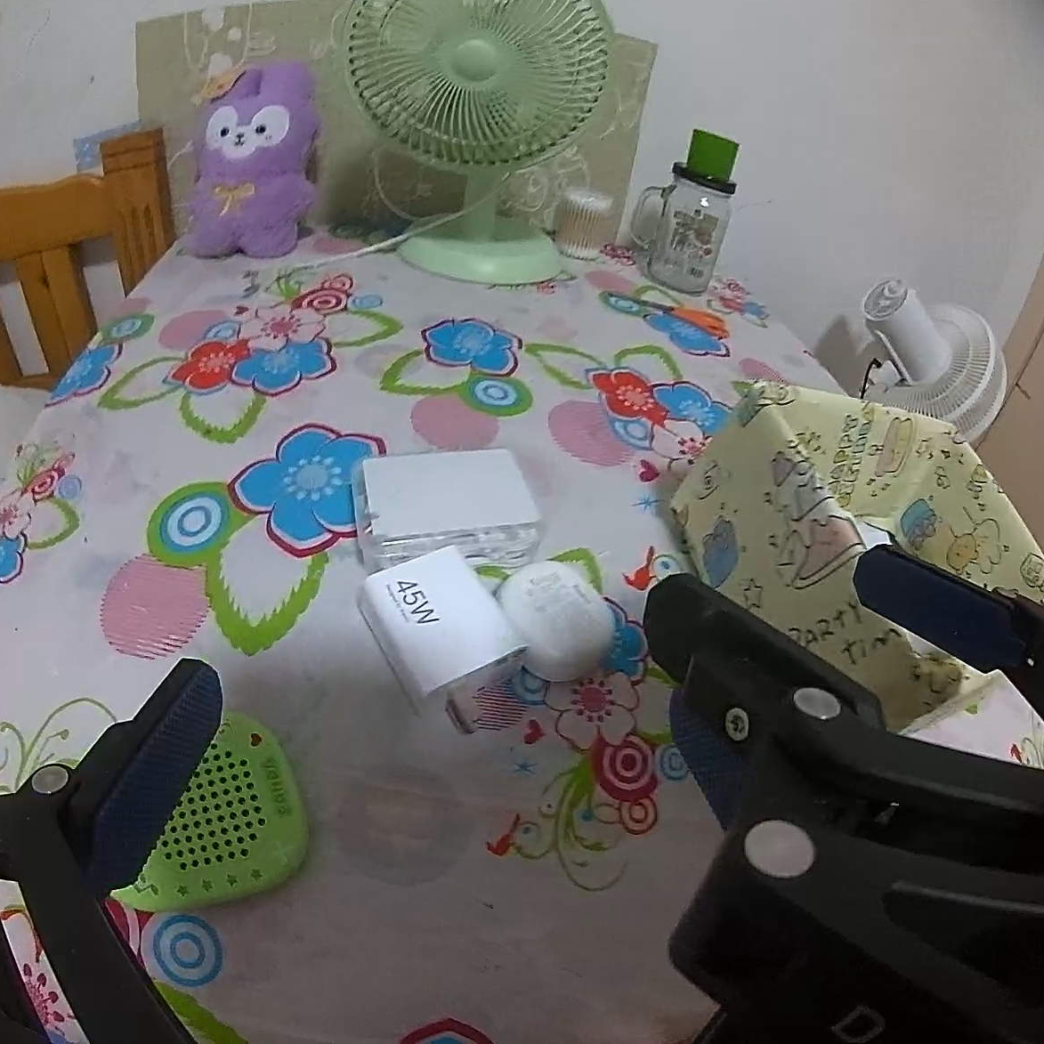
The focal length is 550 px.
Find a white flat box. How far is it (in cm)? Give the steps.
Location: (449, 497)
Opposite edges: (356, 514), (537, 506)
Apparent size = sqrt((537 - 356)^2 + (514 - 506)^2) = 181 px
Actual size ≈ 8.3 cm
Distance = focal length * actual size / apparent size = 550 * 8.3 / 181 = 25.2 cm
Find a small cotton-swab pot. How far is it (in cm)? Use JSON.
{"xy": [582, 221], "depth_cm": 54.0}
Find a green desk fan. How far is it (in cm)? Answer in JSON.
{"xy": [481, 100], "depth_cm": 33.1}
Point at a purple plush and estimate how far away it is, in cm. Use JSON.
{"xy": [254, 157], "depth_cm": 43.7}
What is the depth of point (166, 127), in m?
0.461
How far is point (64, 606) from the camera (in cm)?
21.8
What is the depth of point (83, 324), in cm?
59.3
